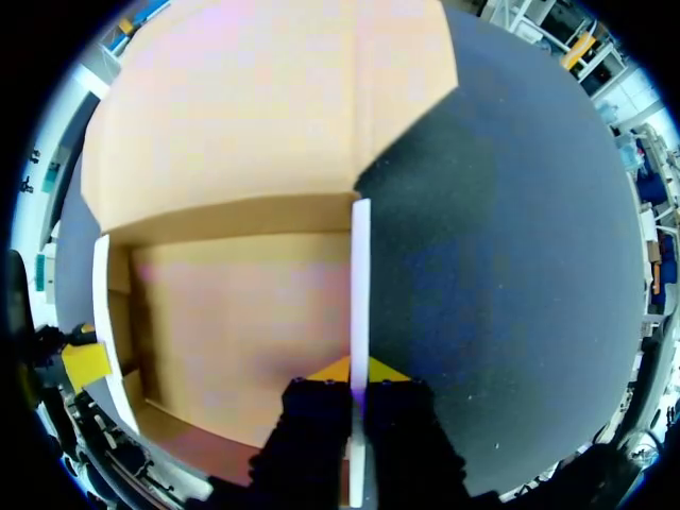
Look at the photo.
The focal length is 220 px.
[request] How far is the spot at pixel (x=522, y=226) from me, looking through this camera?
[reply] 11.0 centimeters
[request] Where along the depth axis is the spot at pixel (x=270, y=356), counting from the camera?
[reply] 10.7 centimeters
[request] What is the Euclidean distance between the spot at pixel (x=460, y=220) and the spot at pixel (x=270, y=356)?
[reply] 12.6 centimeters
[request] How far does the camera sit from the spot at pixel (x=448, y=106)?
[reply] 11.5 centimeters
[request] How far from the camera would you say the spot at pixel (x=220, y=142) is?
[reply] 11.4 centimeters
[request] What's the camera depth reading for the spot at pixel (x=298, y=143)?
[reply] 11.2 centimeters
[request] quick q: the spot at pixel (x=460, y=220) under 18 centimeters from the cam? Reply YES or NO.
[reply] YES
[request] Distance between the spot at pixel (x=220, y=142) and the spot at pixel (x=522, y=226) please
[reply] 20.9 centimeters
